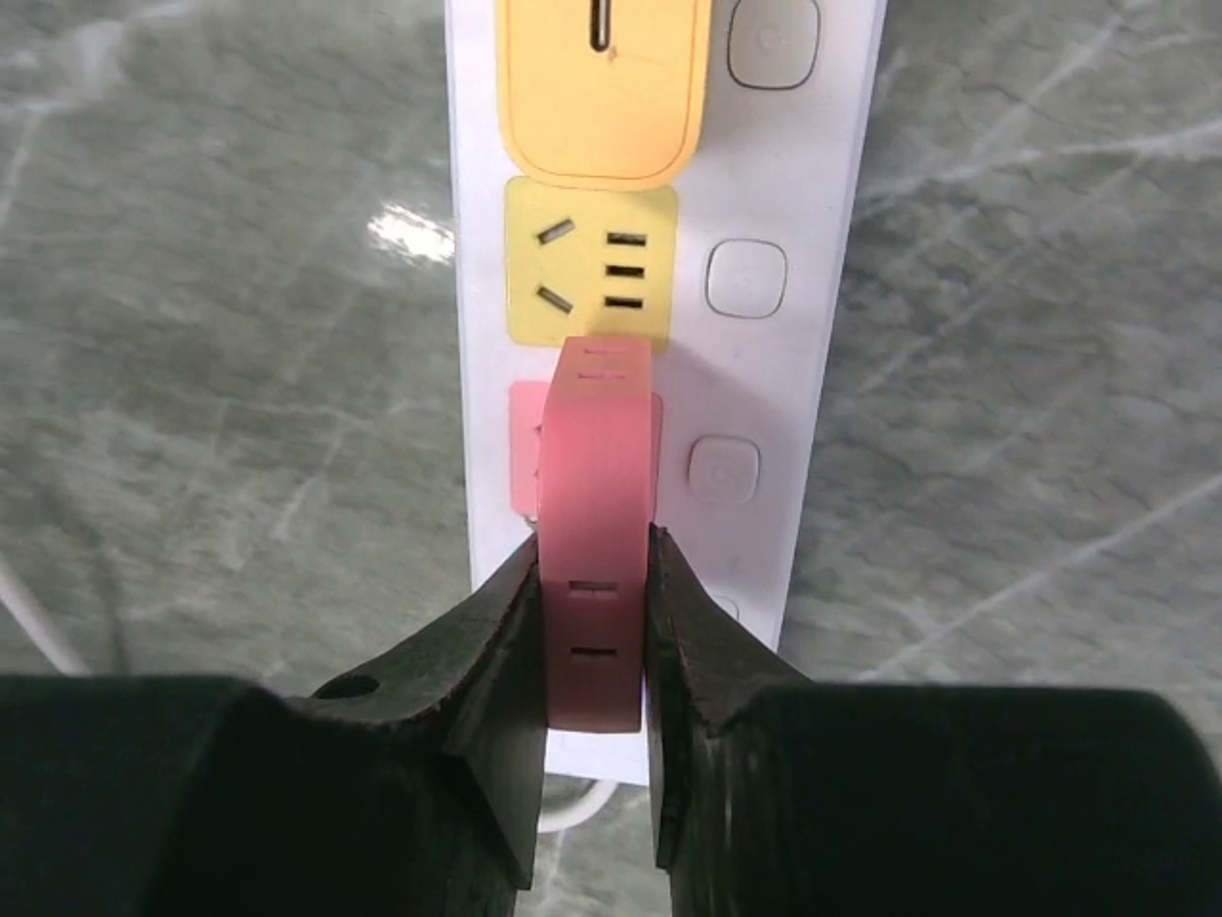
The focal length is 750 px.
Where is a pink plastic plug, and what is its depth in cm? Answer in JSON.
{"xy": [600, 430], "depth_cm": 11.1}
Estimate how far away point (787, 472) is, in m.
0.171
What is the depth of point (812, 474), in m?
0.195
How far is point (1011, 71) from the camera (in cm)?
15.0
